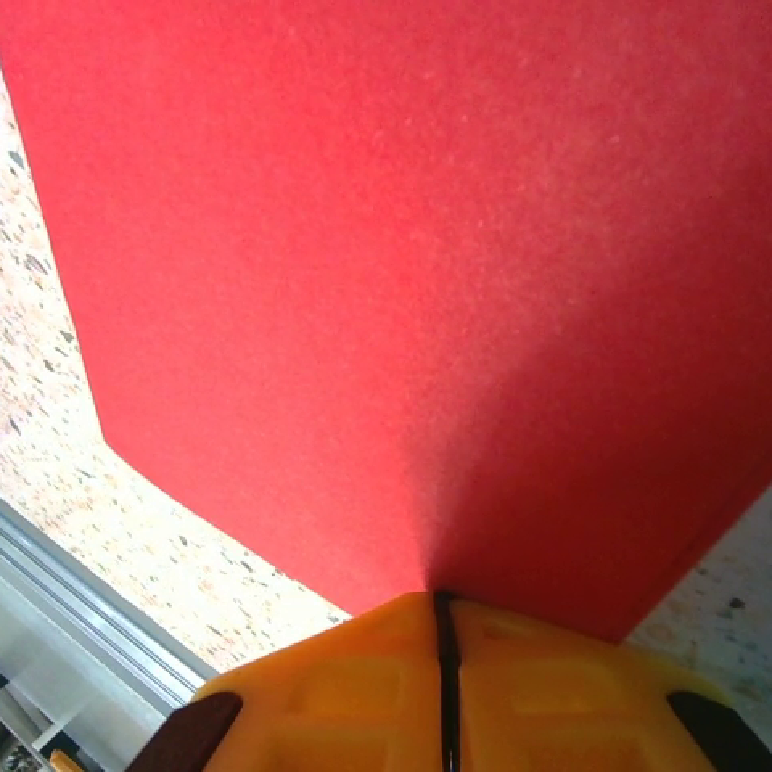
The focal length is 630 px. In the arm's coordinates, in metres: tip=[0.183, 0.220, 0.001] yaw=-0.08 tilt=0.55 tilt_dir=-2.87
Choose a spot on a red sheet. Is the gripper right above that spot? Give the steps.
Red sheet: pixel (465, 296)
Spot straight below the gripper: (453, 626)
Error right in the picture: about 0.003 m
Error up in the picture: about 0.055 m
Picture right, in the arm's axes = (cos(yaw), sin(yaw)) = (cos(-0.08), sin(-0.08)) = (0.997, -0.080)
Picture up, in the arm's axes = (-sin(yaw), cos(yaw)) = (0.080, 0.997)
Move = error right * picture right + error up * picture up = 0.003 * (0.997, -0.080) + 0.055 * (0.080, 0.997) = (0.007, 0.055) m
Goal = tip + move = (0.183, 0.220) + (0.007, 0.055) = (0.190, 0.275) m
Length of the move = sqrt(0.007^2 + 0.055^2) = 0.055 m
Lined up (within 0.02 m)? 0.055 >= 0.02, so no
